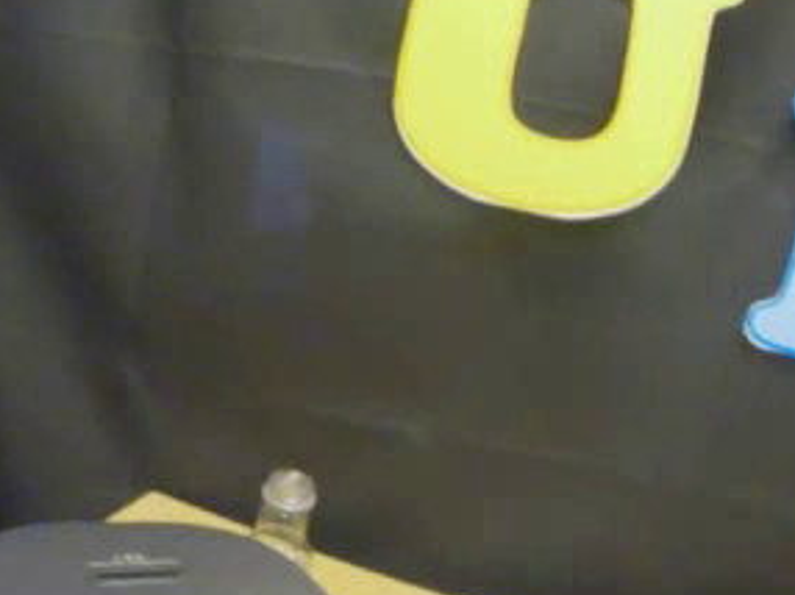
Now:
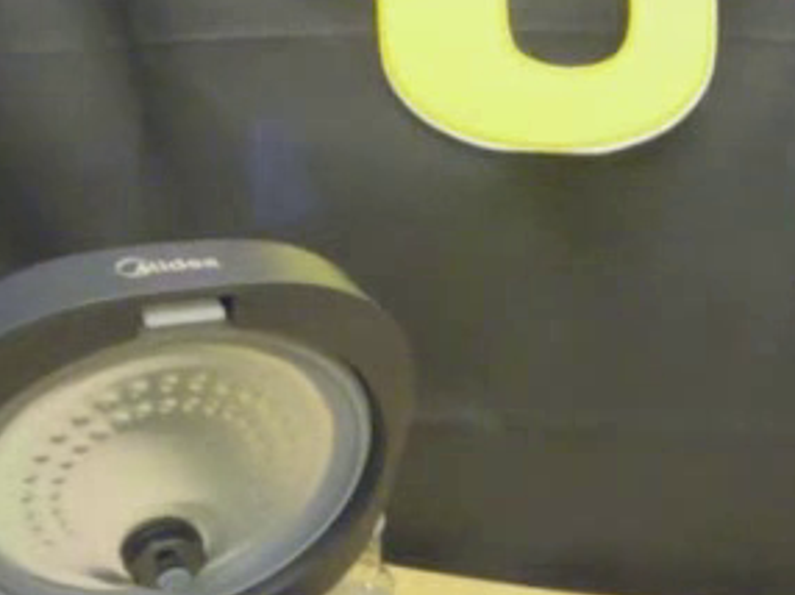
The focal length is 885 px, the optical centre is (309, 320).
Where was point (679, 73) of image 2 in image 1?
[650, 161]
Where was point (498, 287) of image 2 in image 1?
[452, 318]
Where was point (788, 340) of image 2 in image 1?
[700, 409]
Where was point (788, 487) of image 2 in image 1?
[674, 538]
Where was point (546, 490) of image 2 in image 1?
[457, 504]
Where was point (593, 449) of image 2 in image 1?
[506, 474]
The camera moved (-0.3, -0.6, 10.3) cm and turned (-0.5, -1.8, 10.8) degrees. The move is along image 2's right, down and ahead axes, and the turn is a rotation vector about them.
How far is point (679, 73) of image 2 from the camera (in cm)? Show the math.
Match in image 1: (650, 161)
Lens distortion: too large to triangulate
Depth ≈ 70.4 cm
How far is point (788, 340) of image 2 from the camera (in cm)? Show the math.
Match in image 1: (700, 409)
Lens distortion: too large to triangulate
Depth ≈ 73.6 cm
